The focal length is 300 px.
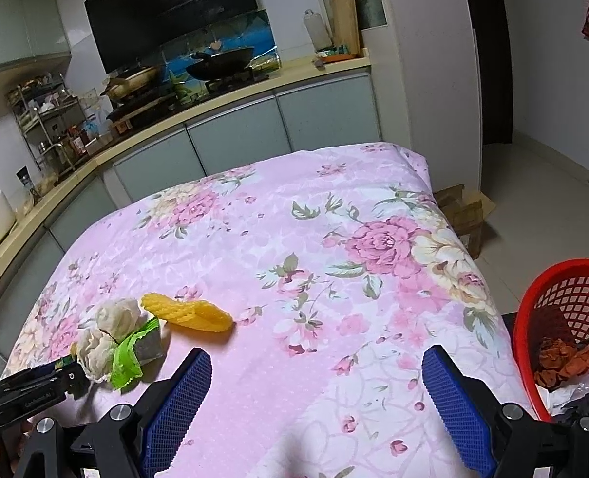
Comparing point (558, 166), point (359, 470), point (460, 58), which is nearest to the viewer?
point (359, 470)

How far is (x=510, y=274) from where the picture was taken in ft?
3.080

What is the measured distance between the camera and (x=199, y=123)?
106.3 centimetres

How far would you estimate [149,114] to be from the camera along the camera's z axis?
44.81 inches

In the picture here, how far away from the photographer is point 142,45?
45.55 inches

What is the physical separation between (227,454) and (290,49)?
67.40 inches

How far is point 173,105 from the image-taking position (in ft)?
3.922

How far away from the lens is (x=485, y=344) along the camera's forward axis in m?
0.152

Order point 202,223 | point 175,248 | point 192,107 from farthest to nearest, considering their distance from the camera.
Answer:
1. point 192,107
2. point 202,223
3. point 175,248

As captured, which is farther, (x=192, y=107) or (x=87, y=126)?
(x=87, y=126)

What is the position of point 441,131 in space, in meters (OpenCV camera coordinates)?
(0.501, -0.391, 0.916)

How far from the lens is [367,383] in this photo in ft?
0.534

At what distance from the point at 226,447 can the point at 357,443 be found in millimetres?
83

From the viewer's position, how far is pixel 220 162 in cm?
116.4

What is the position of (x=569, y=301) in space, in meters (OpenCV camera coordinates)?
(0.274, 0.053, 0.201)

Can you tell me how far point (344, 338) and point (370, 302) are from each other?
3.5 cm

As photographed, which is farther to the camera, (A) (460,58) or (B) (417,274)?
(A) (460,58)

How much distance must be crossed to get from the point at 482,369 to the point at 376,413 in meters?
0.069

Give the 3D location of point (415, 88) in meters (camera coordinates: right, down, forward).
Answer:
(0.377, -0.500, 0.827)

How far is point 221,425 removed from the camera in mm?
167

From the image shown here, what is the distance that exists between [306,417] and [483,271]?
1.113m

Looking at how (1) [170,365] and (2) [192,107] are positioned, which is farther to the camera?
(2) [192,107]

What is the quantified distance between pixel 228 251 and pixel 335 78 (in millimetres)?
975
